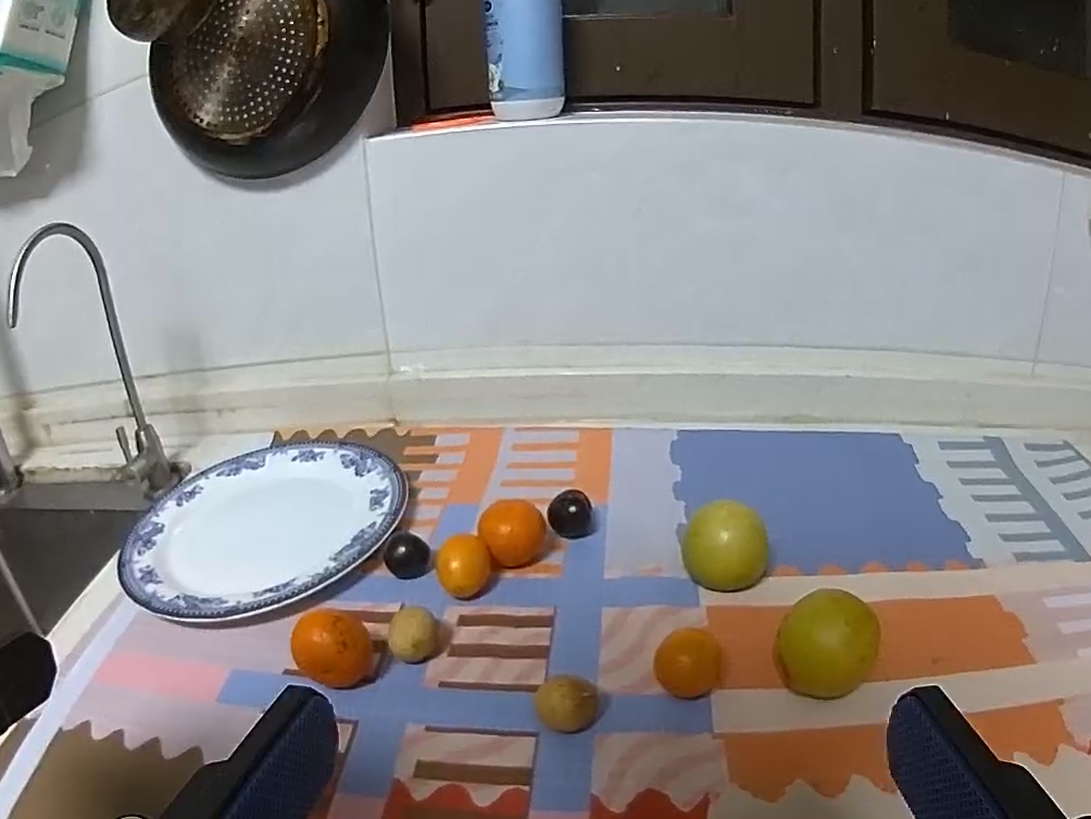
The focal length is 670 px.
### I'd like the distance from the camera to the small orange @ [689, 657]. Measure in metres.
0.293

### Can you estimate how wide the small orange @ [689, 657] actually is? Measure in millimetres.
32

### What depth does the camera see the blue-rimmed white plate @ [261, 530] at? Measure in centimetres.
42.0

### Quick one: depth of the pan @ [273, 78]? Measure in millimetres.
381

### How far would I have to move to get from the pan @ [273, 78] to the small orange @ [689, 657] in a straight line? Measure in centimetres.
48.3

